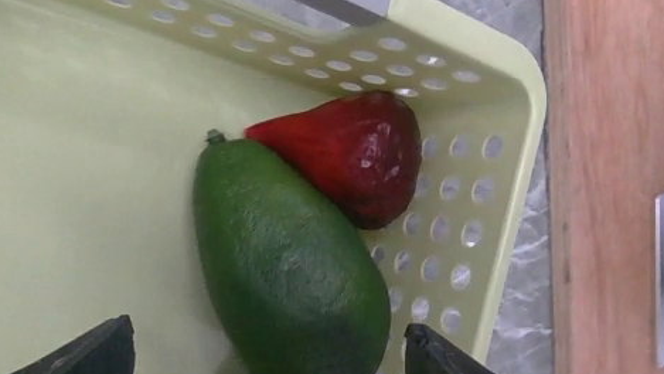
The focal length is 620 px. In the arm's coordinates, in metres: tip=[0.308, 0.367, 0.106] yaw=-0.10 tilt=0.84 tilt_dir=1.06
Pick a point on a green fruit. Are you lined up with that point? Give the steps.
Green fruit: at (296, 286)
Where the gripper would land if it went straight down: (175, 278)
Error right in the picture ≈ 0.026 m
Error up in the picture ≈ 0.003 m
Picture right, in the arm's axes = (cos(yaw), sin(yaw)) = (cos(-0.10), sin(-0.10)) = (0.995, -0.100)
Picture up, in the arm's axes = (-sin(yaw), cos(yaw)) = (0.100, 0.995)
Move = error right × picture right + error up × picture up = 0.026 × (0.995, -0.100) + 0.003 × (0.100, 0.995) = (0.026, 0.000) m
Goal = tip + move = (0.308, 0.367) + (0.026, 0.000) = (0.334, 0.367) m
Distance to move = √(0.026² + 0.000²) = 0.026 m
Lined up (within 0.02 m)? 0.026 ≥ 0.02, so no
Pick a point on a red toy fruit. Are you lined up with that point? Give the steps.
Red toy fruit: at (346, 142)
Where the gripper would land if it went straight down: (175, 278)
Error right in the picture ≈ 0.050 m
Error up in the picture ≈ 0.049 m
Picture right, in the arm's axes = (cos(yaw), sin(yaw)) = (cos(-0.10), sin(-0.10)) = (0.995, -0.100)
Picture up, in the arm's axes = (-sin(yaw), cos(yaw)) = (0.100, 0.995)
Move = error right × picture right + error up × picture up = 0.050 × (0.995, -0.100) + 0.049 × (0.100, 0.995) = (0.055, 0.044) m
Goal = tip + move = (0.308, 0.367) + (0.055, 0.044) = (0.363, 0.411) m
Distance to move = √(0.055² + 0.044²) = 0.070 m
Lined up (within 0.02 m)? 0.070 ≥ 0.02, so no
